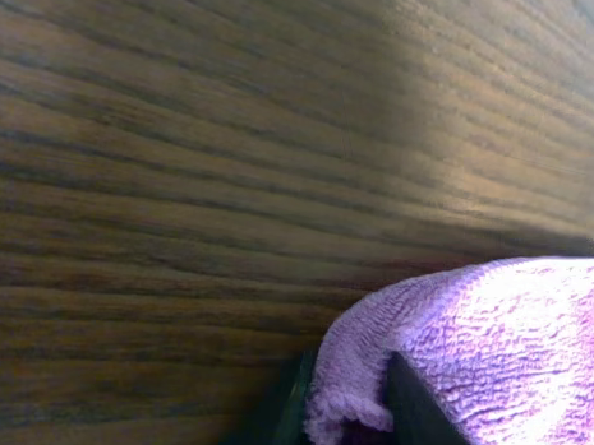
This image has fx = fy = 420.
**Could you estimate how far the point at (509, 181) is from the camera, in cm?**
13 centimetres

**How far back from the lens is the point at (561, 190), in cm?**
14 centimetres

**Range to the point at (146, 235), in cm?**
8 centimetres

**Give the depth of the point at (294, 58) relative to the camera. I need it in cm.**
9 centimetres

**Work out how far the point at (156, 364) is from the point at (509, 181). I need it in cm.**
11 centimetres

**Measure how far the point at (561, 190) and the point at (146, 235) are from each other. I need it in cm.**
14 centimetres

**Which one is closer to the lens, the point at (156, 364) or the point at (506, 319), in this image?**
the point at (156, 364)

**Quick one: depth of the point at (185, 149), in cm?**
8 centimetres

